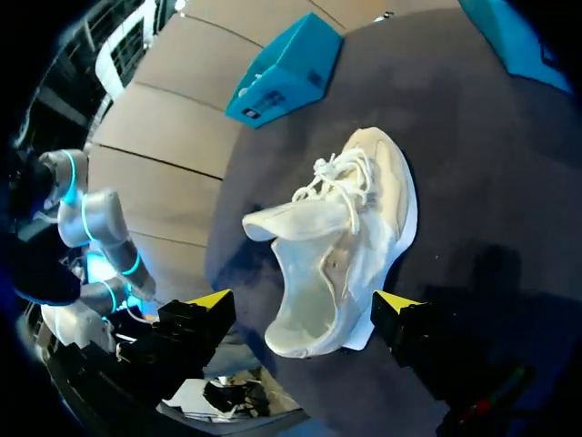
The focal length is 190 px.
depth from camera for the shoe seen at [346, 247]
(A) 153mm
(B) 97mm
A
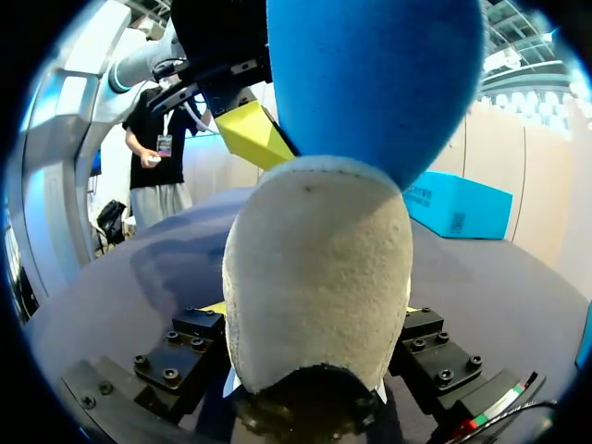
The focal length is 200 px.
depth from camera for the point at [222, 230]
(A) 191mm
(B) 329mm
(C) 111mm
B
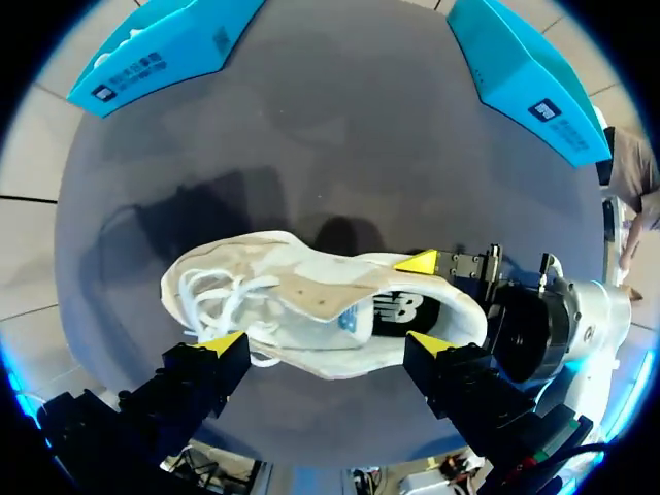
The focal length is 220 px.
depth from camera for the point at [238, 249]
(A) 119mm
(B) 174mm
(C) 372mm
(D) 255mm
B
